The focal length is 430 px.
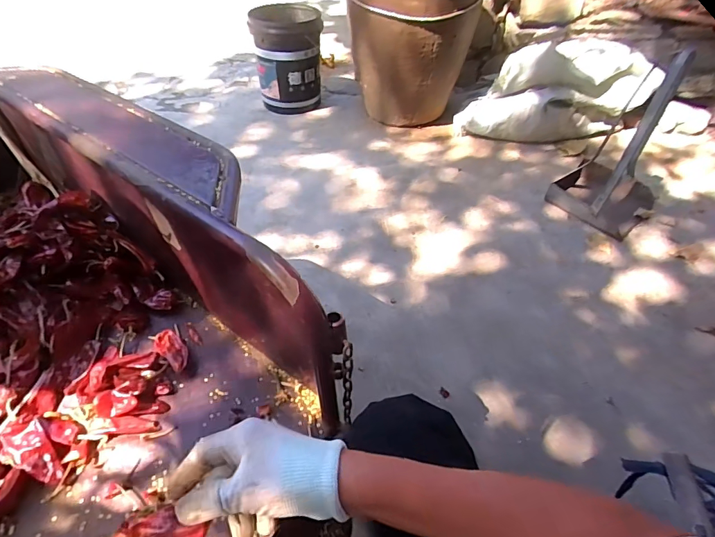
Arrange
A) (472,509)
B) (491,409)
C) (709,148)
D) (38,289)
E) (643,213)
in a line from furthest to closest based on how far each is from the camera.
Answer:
(709,148) > (643,213) > (491,409) > (38,289) > (472,509)

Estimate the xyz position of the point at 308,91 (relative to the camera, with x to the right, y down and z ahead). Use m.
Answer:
(-0.204, -0.741, 1.784)

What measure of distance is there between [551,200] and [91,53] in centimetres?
235.5

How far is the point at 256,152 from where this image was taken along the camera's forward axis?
1.636 meters

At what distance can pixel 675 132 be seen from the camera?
1.819 m

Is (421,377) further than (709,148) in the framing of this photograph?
No

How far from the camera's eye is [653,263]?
122.5 centimetres

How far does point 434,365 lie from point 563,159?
3.203 feet

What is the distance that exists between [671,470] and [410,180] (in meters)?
1.133

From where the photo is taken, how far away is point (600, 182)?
1.441 meters

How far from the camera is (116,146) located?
1.550 feet

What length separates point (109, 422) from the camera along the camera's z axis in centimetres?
46.6

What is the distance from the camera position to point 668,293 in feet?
3.802

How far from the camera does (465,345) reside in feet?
3.504

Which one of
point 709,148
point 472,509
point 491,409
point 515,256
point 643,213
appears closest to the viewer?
point 472,509

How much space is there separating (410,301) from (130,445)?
0.794 metres

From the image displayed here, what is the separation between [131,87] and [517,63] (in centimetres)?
176.4

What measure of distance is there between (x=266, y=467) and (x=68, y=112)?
0.500 m

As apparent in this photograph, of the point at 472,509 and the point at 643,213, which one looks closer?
the point at 472,509

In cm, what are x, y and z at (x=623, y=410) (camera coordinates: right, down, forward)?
(65.3, 34.8, 104.8)

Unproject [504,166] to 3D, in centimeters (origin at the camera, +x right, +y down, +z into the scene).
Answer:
(53.5, -36.9, 155.0)

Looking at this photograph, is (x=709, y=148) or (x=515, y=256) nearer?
(x=515, y=256)

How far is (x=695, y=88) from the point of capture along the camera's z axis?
1.779m
